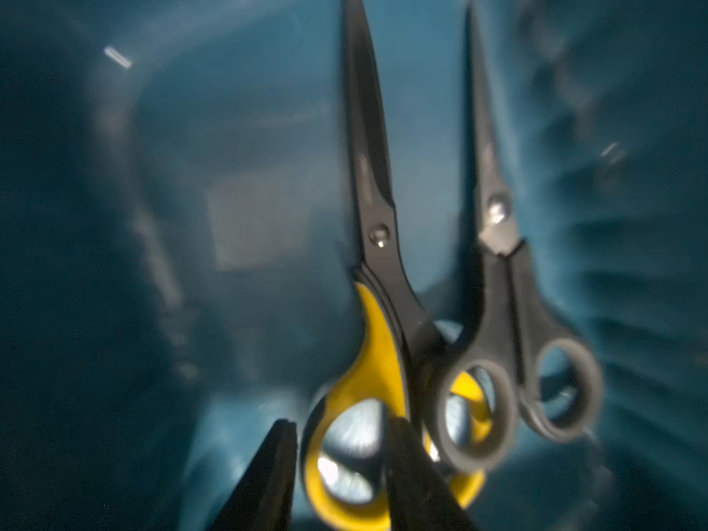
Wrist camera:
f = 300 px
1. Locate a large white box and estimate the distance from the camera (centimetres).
not found
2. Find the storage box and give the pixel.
[234, 138]
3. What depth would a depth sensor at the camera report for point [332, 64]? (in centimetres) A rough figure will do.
10
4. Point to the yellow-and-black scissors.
[375, 238]
